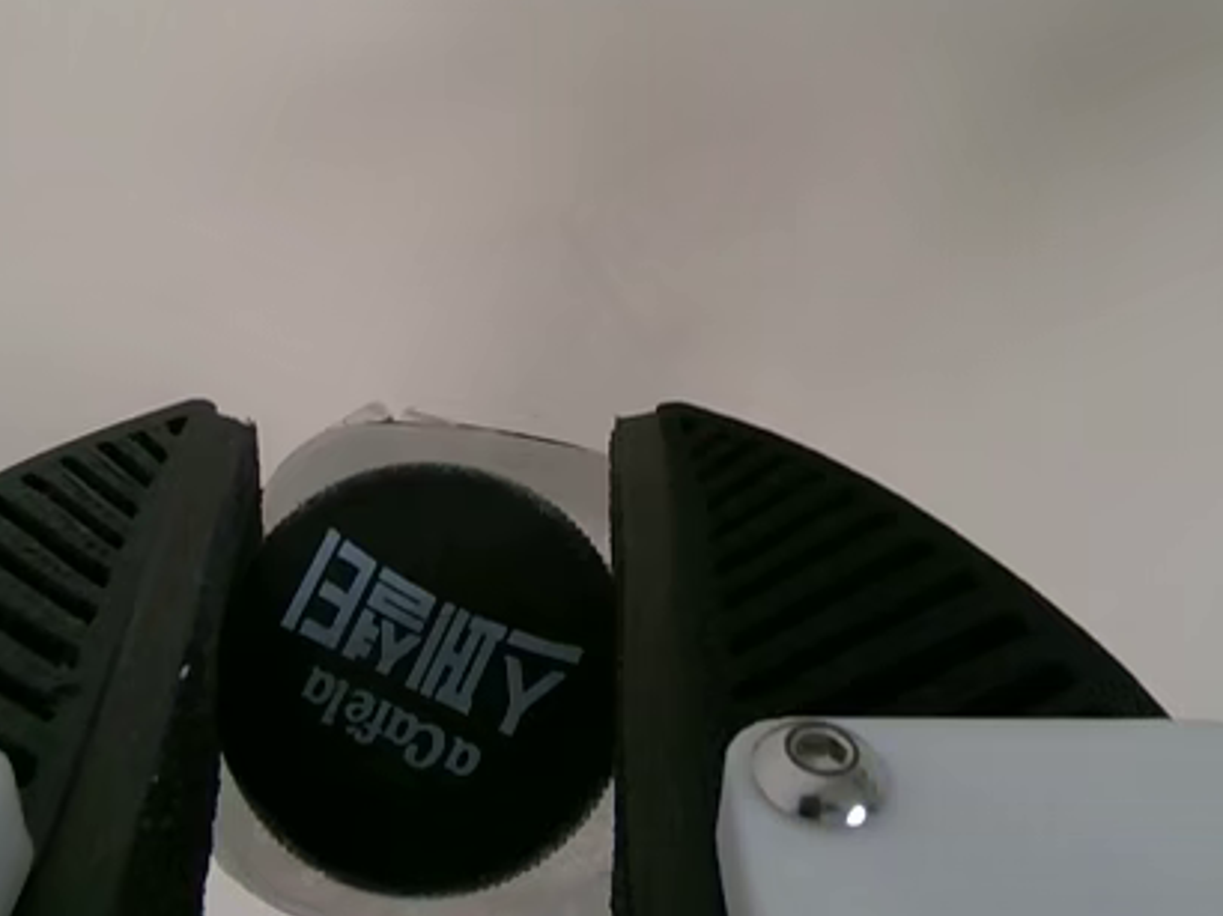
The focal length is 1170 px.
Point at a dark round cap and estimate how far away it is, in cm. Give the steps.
Pixel: (419, 628)
Opposite edges: (416, 466), (416, 893)
Size in pixels = 893 - 466 = 427 px
Physical size ≈ 3.8 cm
Distance = focal length · physical size / size in pixels = 1170 · 3.8 / 427 = 10.4 cm
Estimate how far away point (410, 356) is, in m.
0.367
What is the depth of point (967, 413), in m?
0.365
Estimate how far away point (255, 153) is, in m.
0.391
